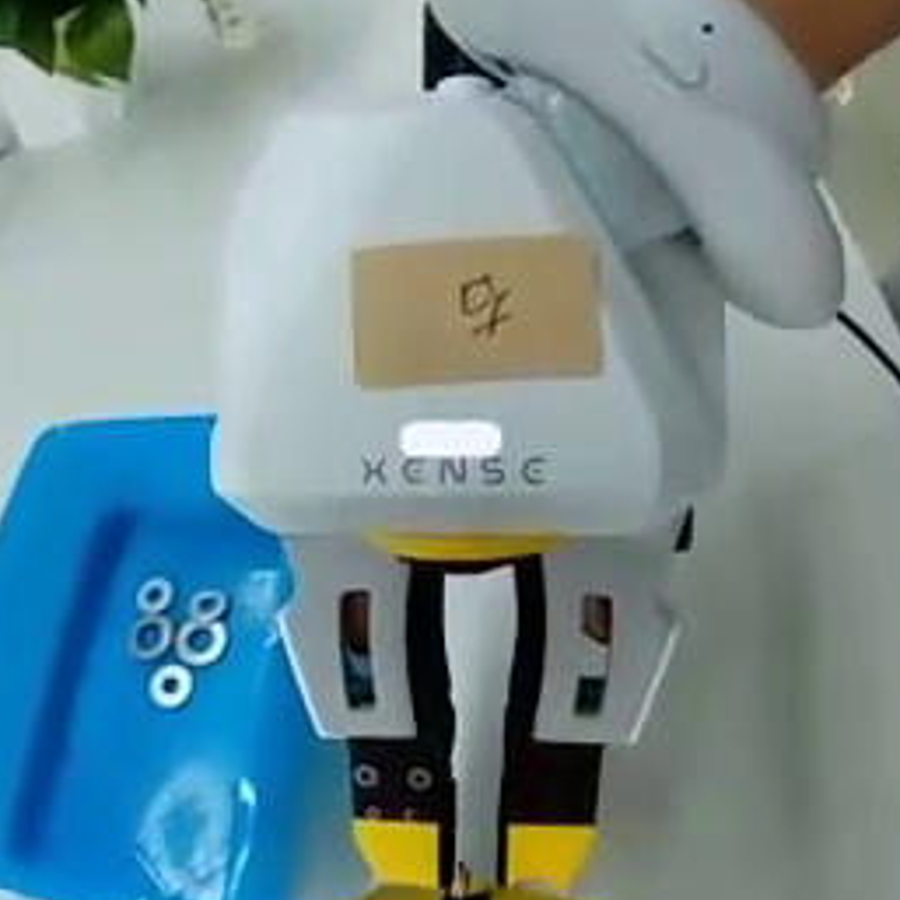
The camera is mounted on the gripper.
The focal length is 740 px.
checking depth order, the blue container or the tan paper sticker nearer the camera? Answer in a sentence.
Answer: The blue container and the tan paper sticker differ in depth, and the closer of them is the tan paper sticker.
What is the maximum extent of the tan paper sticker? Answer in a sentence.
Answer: The physical length of the tan paper sticker comes to roughly 2.5 cm.
